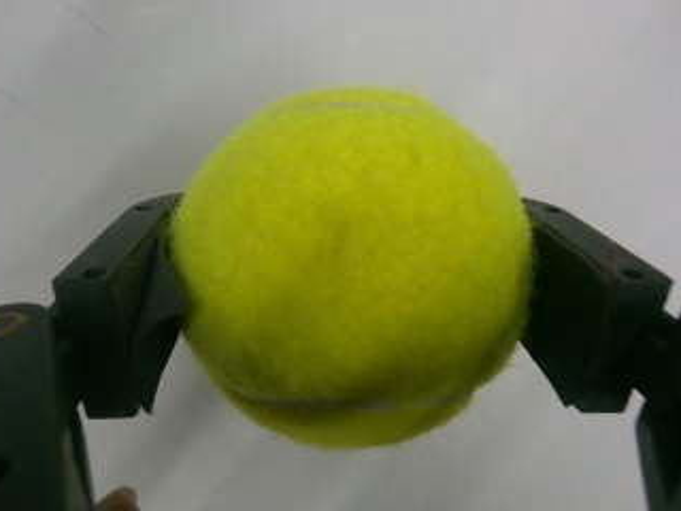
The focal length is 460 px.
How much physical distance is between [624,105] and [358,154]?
145mm

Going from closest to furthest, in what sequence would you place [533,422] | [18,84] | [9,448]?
[9,448]
[18,84]
[533,422]

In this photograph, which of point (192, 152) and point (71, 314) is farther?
point (192, 152)

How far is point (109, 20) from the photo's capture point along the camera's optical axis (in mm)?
126

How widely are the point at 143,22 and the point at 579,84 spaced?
0.140m

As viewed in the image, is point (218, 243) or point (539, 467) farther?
point (539, 467)

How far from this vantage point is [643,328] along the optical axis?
6.6 cm

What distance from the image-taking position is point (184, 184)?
13.8cm

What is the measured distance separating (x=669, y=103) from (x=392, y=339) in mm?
164

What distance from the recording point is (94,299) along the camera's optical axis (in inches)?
2.45

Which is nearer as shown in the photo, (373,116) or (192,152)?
(373,116)

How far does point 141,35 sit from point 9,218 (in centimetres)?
6.5

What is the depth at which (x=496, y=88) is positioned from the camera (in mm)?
152

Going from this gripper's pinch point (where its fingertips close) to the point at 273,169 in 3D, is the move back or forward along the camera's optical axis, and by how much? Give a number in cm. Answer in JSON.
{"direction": "back", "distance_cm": 4.7}

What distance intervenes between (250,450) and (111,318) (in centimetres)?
11.0

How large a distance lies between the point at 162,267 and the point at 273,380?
0.028 meters

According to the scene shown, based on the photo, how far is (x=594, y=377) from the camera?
0.068m

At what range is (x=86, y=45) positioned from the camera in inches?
4.95

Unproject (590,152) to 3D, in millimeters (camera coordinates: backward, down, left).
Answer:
(-163, -36, -86)

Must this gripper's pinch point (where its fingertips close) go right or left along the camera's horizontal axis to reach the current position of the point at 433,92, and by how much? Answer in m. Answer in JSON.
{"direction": "right", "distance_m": 0.030}

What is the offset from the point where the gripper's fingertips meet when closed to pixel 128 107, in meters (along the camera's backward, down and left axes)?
(-0.023, -0.038, 0.061)

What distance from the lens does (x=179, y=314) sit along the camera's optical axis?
6.8 centimetres

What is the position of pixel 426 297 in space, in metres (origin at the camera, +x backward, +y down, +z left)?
(-0.060, 0.005, -0.011)

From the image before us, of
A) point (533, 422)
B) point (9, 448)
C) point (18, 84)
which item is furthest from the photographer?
point (533, 422)

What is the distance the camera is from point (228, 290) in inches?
2.41

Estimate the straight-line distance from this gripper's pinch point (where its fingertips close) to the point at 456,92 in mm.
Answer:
74

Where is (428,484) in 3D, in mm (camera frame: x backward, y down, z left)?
(-173, 85, -33)
